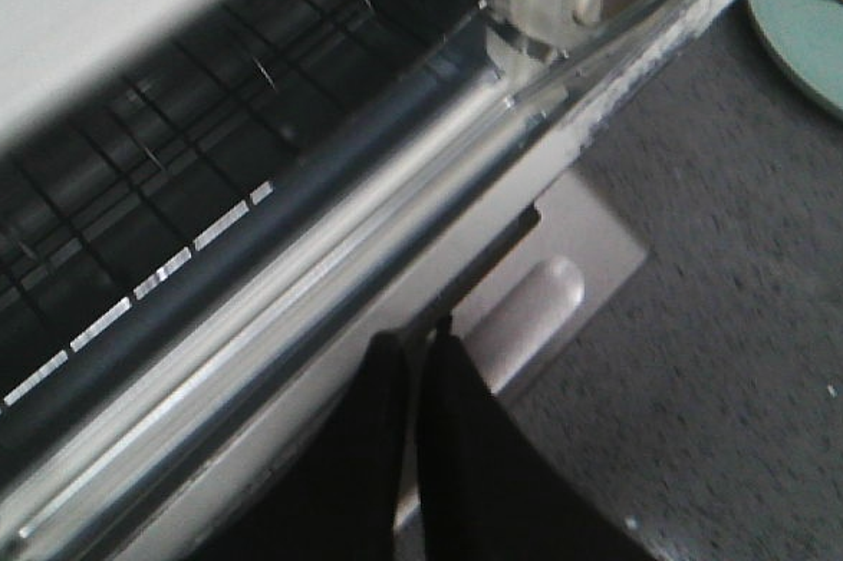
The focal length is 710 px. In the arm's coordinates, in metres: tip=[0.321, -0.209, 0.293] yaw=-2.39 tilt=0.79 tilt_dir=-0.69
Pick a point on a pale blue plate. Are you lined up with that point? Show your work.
Pale blue plate: pixel (820, 38)
Where the gripper would land if it went straight down: (455, 461)
Offset right in the image ≈ 0.173 m
Offset up in the image ≈ 0.189 m
Image right, in the arm's axes = (cos(yaw), sin(yaw)) = (cos(-2.39), sin(-2.39)) = (-0.731, -0.683)
Image up, in the arm's axes = (-sin(yaw), cos(yaw)) = (0.683, -0.731)
Move = offset right * image right + offset up * image up = 0.173 * (-0.731, -0.683) + 0.189 * (0.683, -0.731) = (0.003, -0.256) m
Target = tip + move = (0.321, -0.209) + (0.003, -0.256) = (0.324, -0.465) m
Distance to move = sqrt(0.003^2 + (-0.256)^2) = 0.256 m
Lined up (within 0.02 m)? 0.256 >= 0.02, so no
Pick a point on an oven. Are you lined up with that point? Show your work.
Oven: pixel (185, 277)
Where the gripper would land if it went straight down: (455, 461)
Offset right in the image ≈ -0.108 m
Offset up in the image ≈ 0.067 m
Image right, in the arm's axes = (cos(yaw), sin(yaw)) = (cos(-2.39), sin(-2.39)) = (-0.731, -0.683)
Image up, in the arm's axes = (-sin(yaw), cos(yaw)) = (0.683, -0.731)
Move = offset right * image right + offset up * image up = -0.108 * (-0.731, -0.683) + 0.067 * (0.683, -0.731) = (0.125, 0.025) m
Target = tip + move = (0.321, -0.209) + (0.125, 0.025) = (0.446, -0.184) m
Distance to move = sqrt(0.125^2 + 0.025^2) = 0.127 m
Lined up (within 0.02 m)? 0.127 >= 0.02, so no
